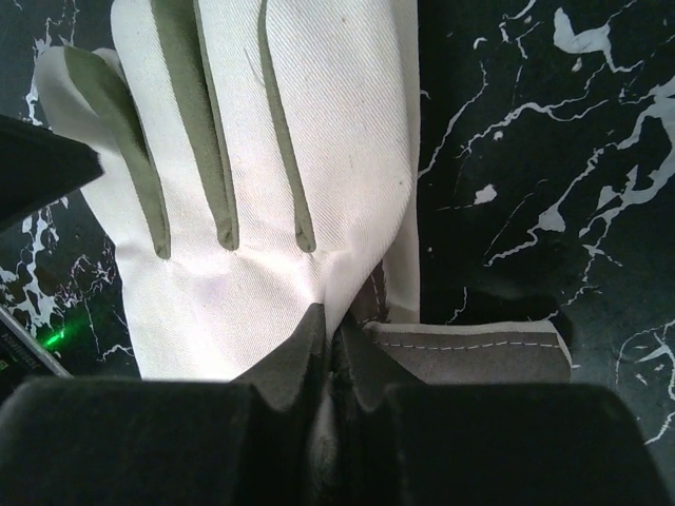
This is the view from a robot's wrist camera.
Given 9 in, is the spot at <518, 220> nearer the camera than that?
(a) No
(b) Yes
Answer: (b)
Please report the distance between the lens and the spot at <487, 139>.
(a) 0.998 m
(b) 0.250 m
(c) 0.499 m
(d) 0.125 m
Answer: (d)
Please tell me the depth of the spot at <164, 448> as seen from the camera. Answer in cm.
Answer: 3.0 cm.
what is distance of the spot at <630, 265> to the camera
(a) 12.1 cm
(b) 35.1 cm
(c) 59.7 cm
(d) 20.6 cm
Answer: (a)
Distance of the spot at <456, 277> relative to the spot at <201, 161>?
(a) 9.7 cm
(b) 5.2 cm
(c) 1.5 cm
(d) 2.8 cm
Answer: (a)
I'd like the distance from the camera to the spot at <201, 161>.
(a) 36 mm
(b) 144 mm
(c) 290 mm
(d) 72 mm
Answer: (b)
